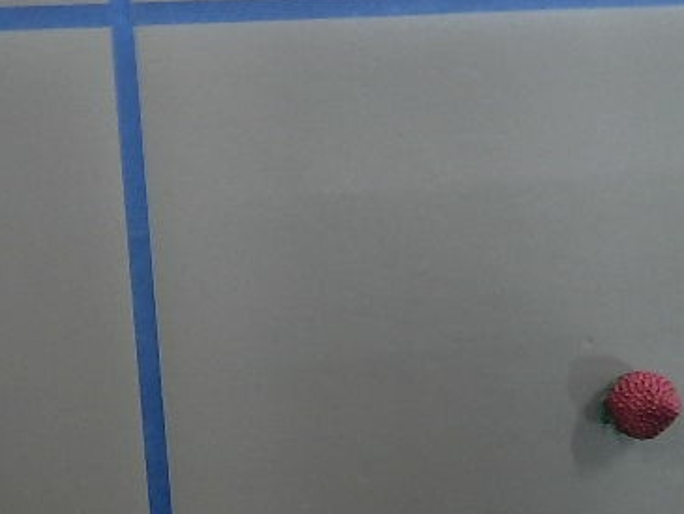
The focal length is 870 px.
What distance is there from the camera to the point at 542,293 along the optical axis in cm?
41.4

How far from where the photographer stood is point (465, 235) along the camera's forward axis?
0.405 m

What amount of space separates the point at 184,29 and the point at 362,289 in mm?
138

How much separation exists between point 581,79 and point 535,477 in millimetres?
186

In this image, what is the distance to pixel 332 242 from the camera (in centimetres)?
39.1

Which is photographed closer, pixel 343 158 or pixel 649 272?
pixel 343 158

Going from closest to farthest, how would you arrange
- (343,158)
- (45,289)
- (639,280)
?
(45,289) → (343,158) → (639,280)

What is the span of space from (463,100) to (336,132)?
0.060 meters

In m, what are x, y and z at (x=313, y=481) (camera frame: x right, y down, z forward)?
(-0.013, 0.102, 0.391)

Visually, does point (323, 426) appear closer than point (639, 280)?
Yes

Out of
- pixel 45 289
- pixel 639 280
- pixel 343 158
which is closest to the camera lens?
pixel 45 289

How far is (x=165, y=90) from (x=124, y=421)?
0.473 ft

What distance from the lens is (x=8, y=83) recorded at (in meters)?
0.360

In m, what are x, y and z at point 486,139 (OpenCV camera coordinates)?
(0.065, -0.053, 0.406)

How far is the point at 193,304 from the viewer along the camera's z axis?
37.8 centimetres

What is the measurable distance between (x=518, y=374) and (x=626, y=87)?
142 mm

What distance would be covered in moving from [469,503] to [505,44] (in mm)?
211

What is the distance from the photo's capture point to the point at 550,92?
41.2 cm

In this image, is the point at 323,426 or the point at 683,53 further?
the point at 683,53

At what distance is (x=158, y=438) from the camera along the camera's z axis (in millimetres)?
375

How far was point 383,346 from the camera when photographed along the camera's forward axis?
39.7 centimetres

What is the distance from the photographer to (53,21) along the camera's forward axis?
36.3cm

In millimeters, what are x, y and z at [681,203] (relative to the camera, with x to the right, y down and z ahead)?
(159, -25, 428)
